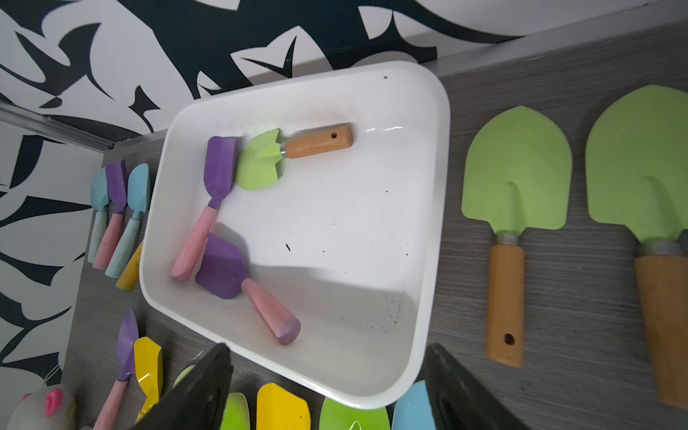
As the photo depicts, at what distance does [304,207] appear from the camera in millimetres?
295

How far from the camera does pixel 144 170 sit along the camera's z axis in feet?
1.492

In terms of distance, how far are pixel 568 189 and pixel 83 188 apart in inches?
35.10

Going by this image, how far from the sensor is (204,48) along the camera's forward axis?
0.305m

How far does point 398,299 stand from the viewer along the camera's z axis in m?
0.233

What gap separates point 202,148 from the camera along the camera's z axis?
34.4 centimetres

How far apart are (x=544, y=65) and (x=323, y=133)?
21.1 cm

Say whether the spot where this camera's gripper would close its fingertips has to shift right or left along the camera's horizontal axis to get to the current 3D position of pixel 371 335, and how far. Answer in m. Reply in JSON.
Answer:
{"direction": "right", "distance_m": 0.039}

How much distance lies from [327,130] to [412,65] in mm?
110

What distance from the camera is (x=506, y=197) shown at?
204mm

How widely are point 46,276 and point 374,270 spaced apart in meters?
0.759

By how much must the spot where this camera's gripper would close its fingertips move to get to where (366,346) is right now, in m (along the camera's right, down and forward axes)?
(0.033, 0.066, 0.138)

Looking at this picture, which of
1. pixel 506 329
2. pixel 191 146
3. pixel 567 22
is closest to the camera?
pixel 506 329

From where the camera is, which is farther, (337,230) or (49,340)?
(49,340)

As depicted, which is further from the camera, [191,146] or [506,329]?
[191,146]

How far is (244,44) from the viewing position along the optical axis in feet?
0.946

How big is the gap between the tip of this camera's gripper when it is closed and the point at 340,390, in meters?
0.108

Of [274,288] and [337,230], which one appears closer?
[337,230]

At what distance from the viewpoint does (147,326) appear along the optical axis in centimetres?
41.6

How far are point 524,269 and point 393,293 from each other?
0.110 metres

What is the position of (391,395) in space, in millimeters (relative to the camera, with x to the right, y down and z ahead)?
(41, 111, 161)

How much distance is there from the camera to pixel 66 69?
1.199 feet

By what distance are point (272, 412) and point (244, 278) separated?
143 millimetres

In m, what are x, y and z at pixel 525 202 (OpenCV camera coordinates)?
(0.163, -0.011, 0.201)

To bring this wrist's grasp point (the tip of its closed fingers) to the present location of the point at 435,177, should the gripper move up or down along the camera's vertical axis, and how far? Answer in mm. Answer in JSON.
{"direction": "up", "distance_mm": 77}

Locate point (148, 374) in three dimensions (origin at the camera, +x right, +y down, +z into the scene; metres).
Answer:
(-0.280, 0.225, 0.369)

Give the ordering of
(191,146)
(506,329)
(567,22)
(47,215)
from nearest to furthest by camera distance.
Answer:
(506,329)
(567,22)
(191,146)
(47,215)
